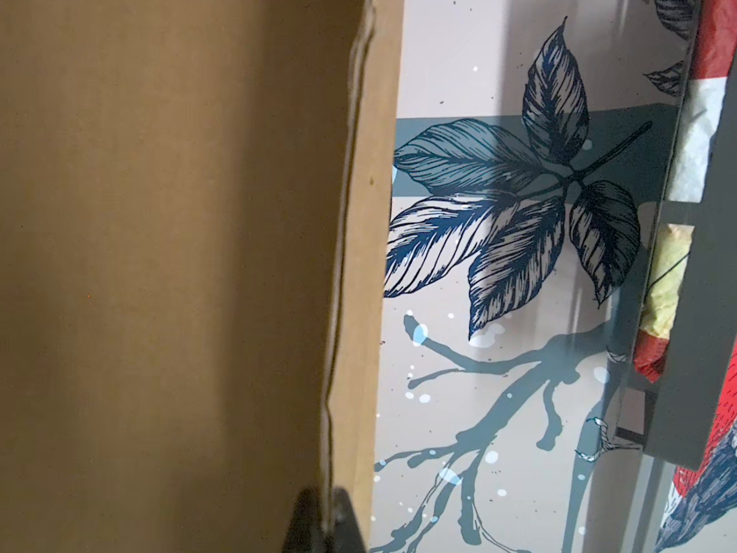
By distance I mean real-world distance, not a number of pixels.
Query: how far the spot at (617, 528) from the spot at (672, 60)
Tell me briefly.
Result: Somewhere around 51.8 centimetres.
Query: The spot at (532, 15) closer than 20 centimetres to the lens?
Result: nope
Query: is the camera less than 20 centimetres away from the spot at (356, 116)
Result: yep
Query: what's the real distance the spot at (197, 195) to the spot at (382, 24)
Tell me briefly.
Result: approx 6.6 centimetres
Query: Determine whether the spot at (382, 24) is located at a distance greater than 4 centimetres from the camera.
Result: yep
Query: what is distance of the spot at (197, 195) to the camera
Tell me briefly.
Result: Somewhere near 11.9 centimetres.
